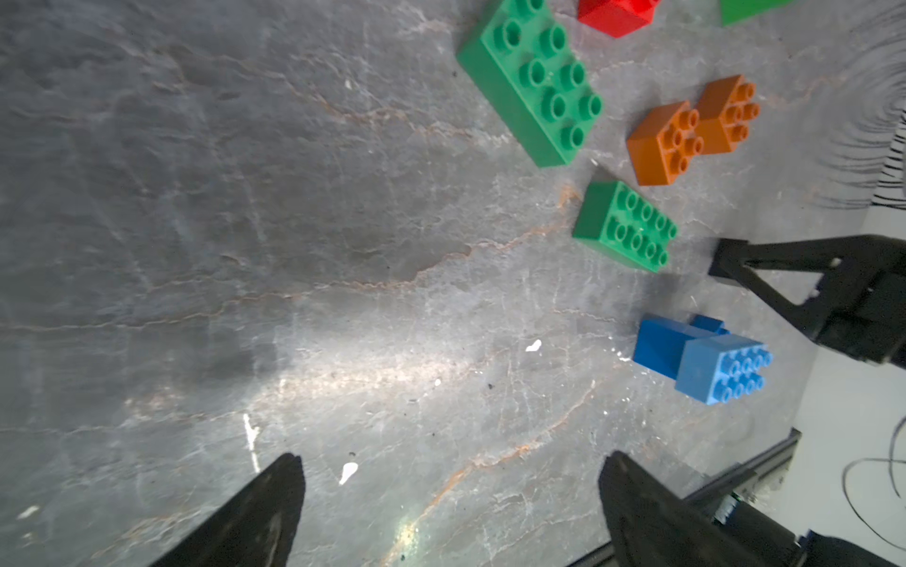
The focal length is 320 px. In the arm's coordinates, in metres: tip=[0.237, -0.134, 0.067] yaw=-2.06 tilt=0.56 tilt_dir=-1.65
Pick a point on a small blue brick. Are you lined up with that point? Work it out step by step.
Small blue brick: pixel (722, 363)
Going straight down, the gripper lands at: (385, 374)
Error right in the image: about 0.185 m
Error up in the image: about -0.015 m, after correcting for the viewing angle (in raw pixels, the point is above the landing spot)
Image right, in the arm's axes = (cos(yaw), sin(yaw)) = (cos(-2.06), sin(-2.06)) = (-0.470, -0.883)
Image up, in the arm's axes = (-sin(yaw), cos(yaw)) = (0.883, -0.470)
Move = error right * image right + error up * image up = 0.185 * (-0.470, -0.883) + (-0.015) * (0.883, -0.470) = (-0.100, -0.156) m
Target = tip + move = (0.237, -0.134) + (-0.100, -0.156) = (0.137, -0.290) m
Length of the move = sqrt((-0.100)^2 + (-0.156)^2) = 0.185 m
Lined up (within 0.02 m)? 0.185 >= 0.02, so no
